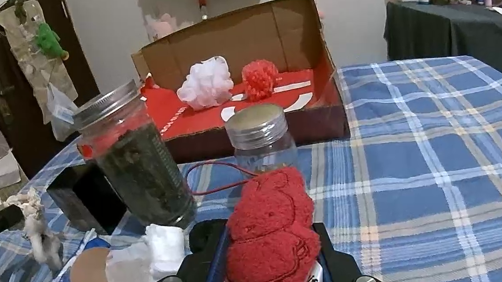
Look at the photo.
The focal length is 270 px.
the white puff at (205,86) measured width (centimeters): 9.1
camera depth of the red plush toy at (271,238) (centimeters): 9.9
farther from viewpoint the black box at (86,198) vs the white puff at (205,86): white puff
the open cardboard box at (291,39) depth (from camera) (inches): 17.6
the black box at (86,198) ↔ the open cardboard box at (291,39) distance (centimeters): 40.3
